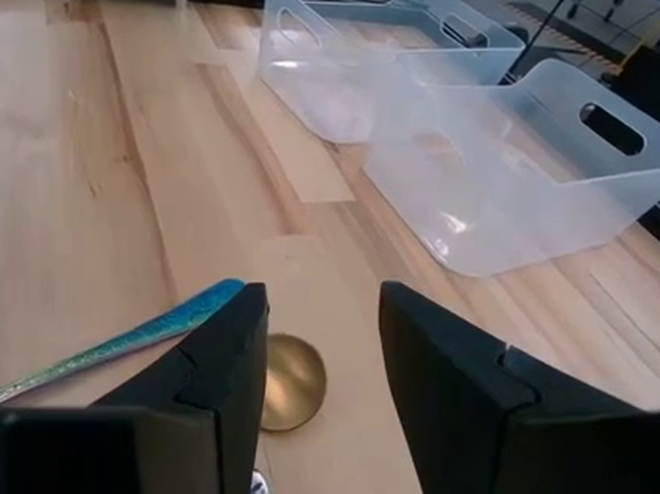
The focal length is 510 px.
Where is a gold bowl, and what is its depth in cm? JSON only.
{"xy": [289, 381], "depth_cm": 21.6}
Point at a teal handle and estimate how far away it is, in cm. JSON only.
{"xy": [111, 344], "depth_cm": 21.9}
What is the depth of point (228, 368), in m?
0.067
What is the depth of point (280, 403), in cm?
21.3
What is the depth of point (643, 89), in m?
2.030
